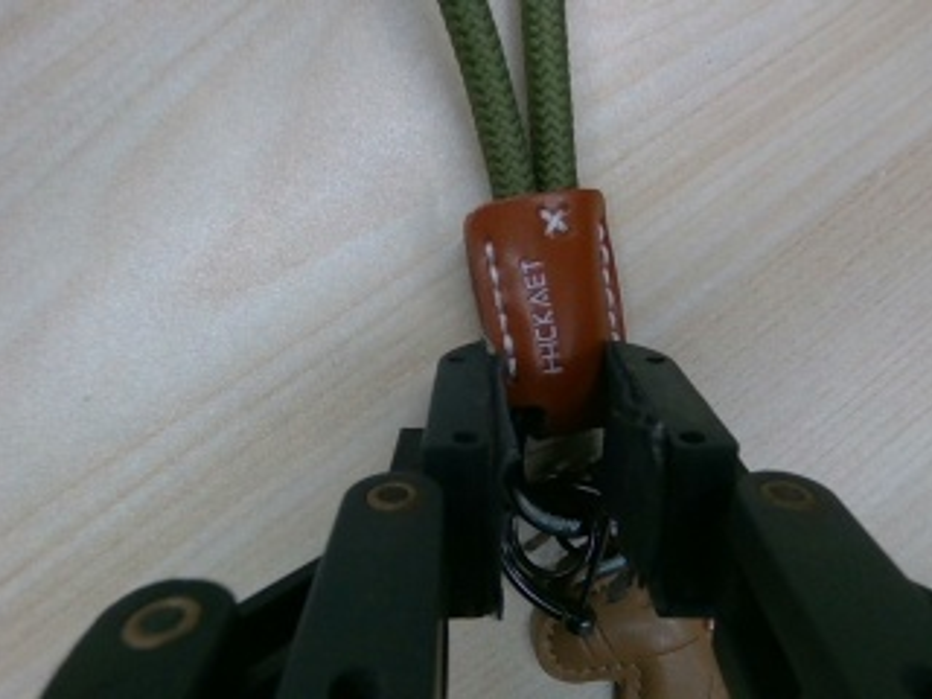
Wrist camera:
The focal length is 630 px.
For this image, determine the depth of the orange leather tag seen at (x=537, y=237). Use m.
The camera is 0.085 meters from the orange leather tag seen at (x=537, y=237).
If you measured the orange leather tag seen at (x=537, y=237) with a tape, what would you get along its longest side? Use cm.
Roughly 3.3 centimeters.
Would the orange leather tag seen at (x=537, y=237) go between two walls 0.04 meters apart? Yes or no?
Yes
